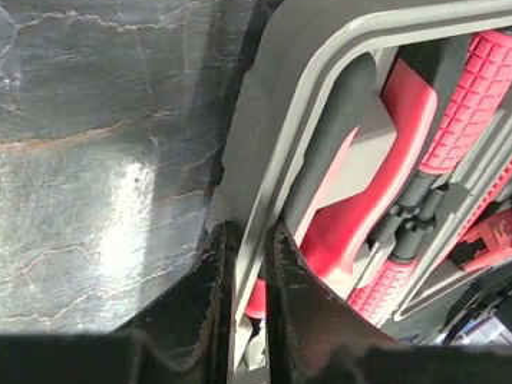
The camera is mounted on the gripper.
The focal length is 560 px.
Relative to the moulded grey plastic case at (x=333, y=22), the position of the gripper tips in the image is lower.
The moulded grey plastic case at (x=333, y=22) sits 6.6 cm from the gripper's fingertips.
